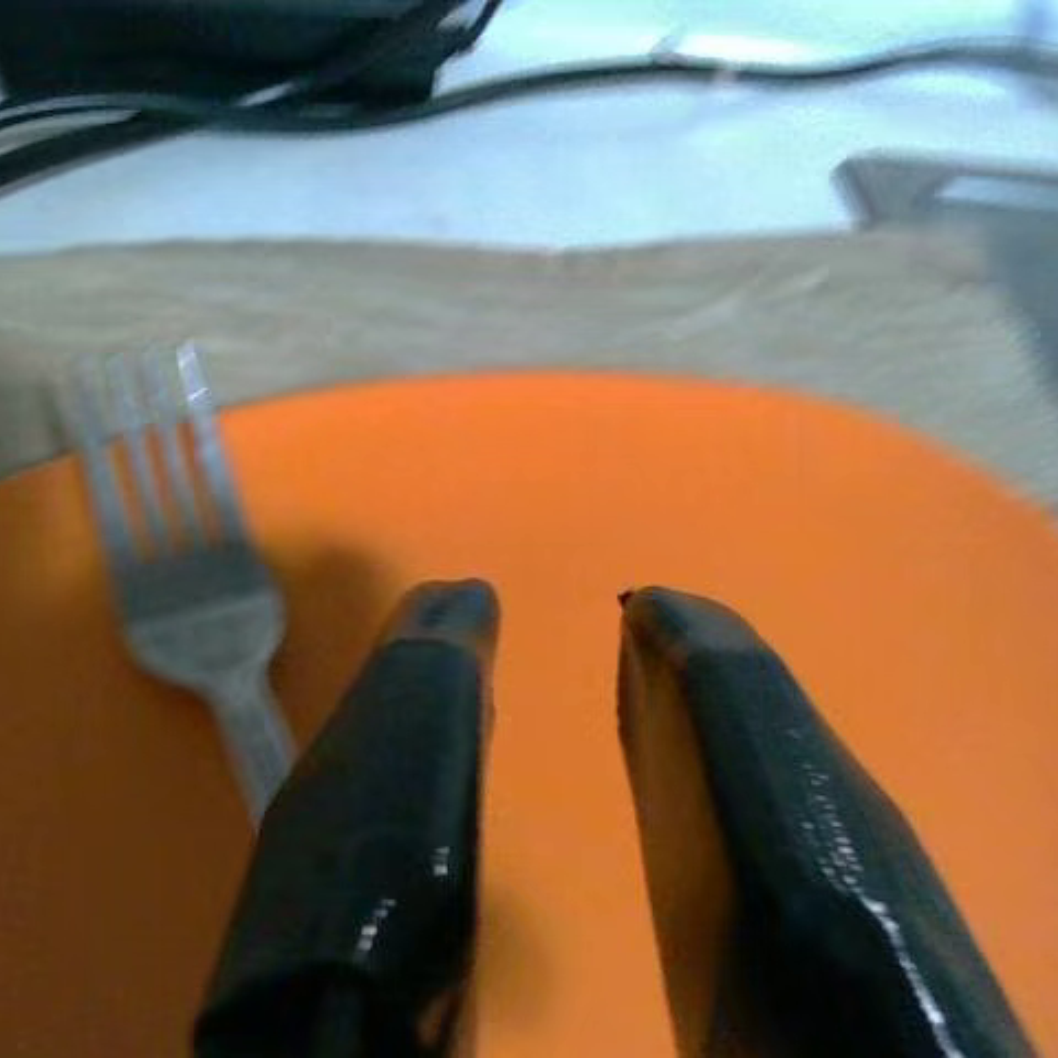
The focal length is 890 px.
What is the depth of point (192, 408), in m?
0.178
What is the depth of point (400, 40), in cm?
27.1
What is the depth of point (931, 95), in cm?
32.7
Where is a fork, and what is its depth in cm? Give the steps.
Position in the image: (199, 605)
Edges: (118, 607), (264, 565)
Apparent size = sqrt((264 - 118)^2 + (607 - 565)^2) = 152 px
True size: about 2.5 cm
Depth = focal length * true size / apparent size = 890 * 2.5 / 152 = 14.6 cm
